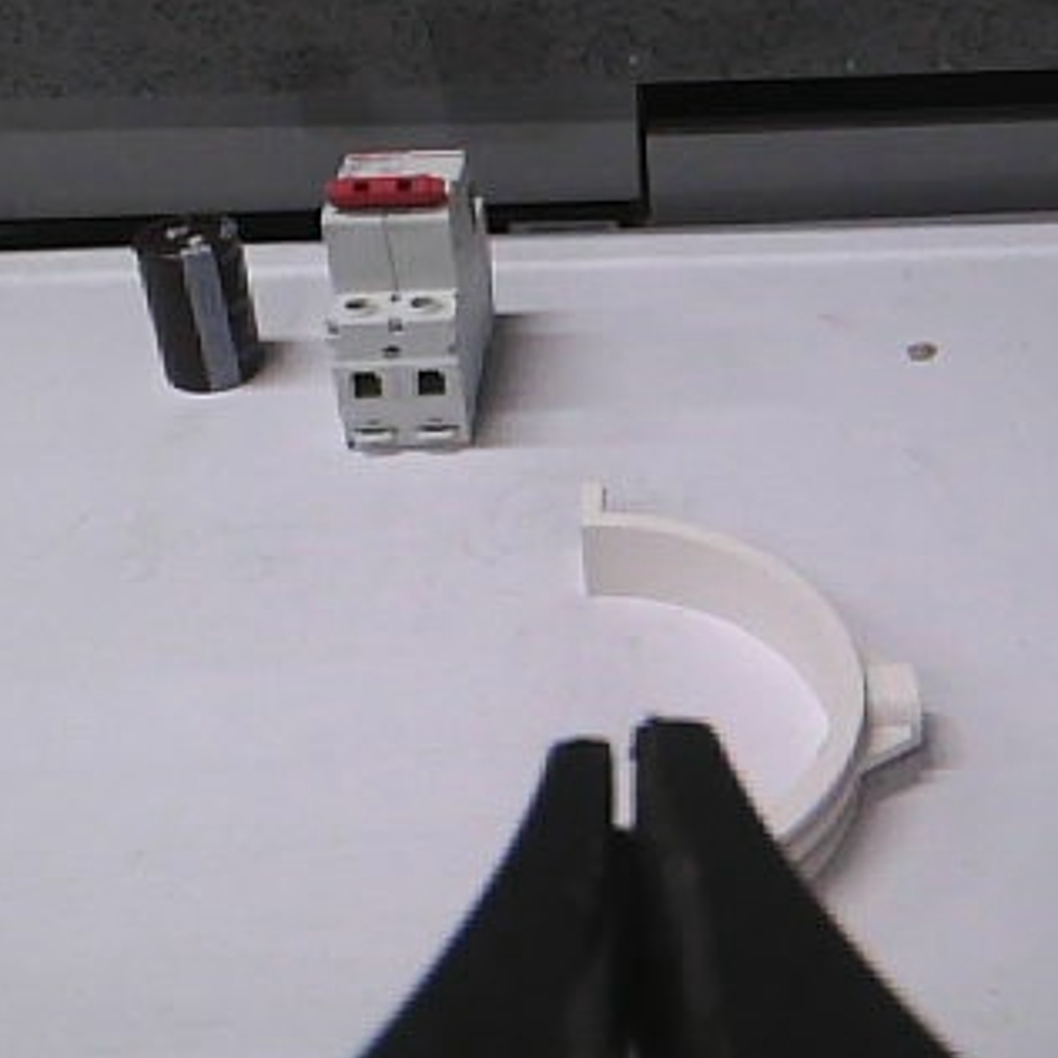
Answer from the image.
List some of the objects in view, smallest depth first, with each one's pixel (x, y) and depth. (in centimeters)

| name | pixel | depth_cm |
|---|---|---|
| white curved plastic part | [872, 708] | 33.9 |
| black cylinder | [192, 272] | 47.5 |

